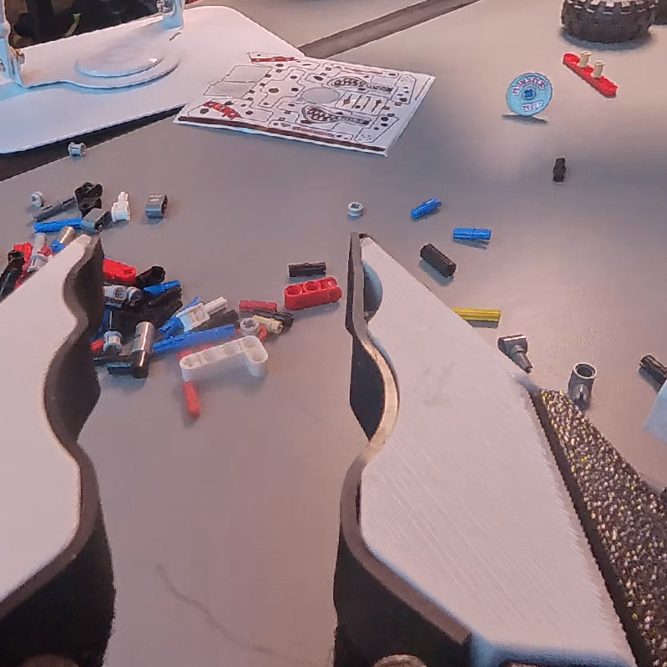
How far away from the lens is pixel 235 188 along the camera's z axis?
1.138 ft

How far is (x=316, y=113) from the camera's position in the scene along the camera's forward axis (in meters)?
0.399

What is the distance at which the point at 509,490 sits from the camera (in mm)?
83

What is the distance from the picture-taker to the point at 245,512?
0.209 m

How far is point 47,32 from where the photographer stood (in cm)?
182.6

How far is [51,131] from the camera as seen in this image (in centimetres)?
38.5

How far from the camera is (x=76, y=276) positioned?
0.376 feet
